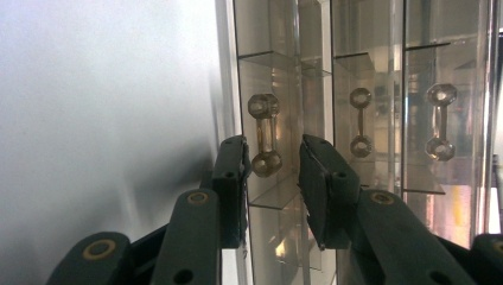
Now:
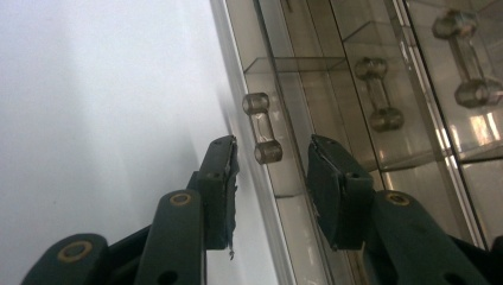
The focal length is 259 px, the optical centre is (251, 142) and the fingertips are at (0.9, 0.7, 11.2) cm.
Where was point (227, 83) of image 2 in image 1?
[218, 66]
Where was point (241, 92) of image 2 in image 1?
[229, 80]
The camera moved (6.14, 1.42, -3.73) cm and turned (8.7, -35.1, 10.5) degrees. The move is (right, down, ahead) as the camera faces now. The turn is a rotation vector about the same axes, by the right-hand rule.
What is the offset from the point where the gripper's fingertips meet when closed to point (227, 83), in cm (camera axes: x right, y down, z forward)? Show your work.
Match in image 1: (218, 66)
Lens distortion: small
Corrected for the turn = (218, 66) rotated by (-8.7, 35.1, -10.5) degrees = (374, 95)
Disparity in x = 374 - 227 = 147 px
Pixels from centre = 374 - 251 = 123 px
Depth = (focal length × move right - pixels from centre × move ahead) / disparity = (259 × 6.14 - 123 × (-3.73)) / 147 = (1590.26 - (-458.79)) / 147 = 2049.05 / 147 = 13.9 cm
Right of the camera = (x - centre x) × depth / focal length = (227 - 251) × 13.9 / 259 = -1.3 cm
Down from the camera = (y - centre y) × depth / focal length = (83 - 142) × 13.9 / 259 = -3.2 cm
From the fingertips = (right, down, depth) - fingertips = (-1.3, -3.2, 13.9) - (0.9, 0.7, 11.2) = (-2.2, -3.9, 2.7) cm
Between the fingers? no
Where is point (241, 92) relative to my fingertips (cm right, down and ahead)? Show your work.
Match in image 1: (229, 80)
Lens distortion: small
Corrected for the turn = (229, 80) rotated by (-8.7, 35.1, -10.5) degrees = (390, 105)
Disparity in x = 390 - 241 = 149 px
Pixels from centre = 390 - 251 = 139 px
Depth = (focal length × move right - pixels from centre × move ahead) / disparity = (259 × 6.14 - 139 × (-3.73)) / 149 = (1590.26 - (-518.47)) / 149 = 2108.73 / 149 = 14.2 cm
Right of the camera = (x - centre x) × depth / focal length = (241 - 251) × 14.2 / 259 = -0.5 cm
Down from the camera = (y - centre y) × depth / focal length = (92 - 142) × 14.2 / 259 = -2.7 cm
From the fingertips = (right, down, depth) - fingertips = (-0.5, -2.7, 14.2) - (0.9, 0.7, 11.2) = (-1.4, -3.4, 3.0) cm
Between the fingers? no
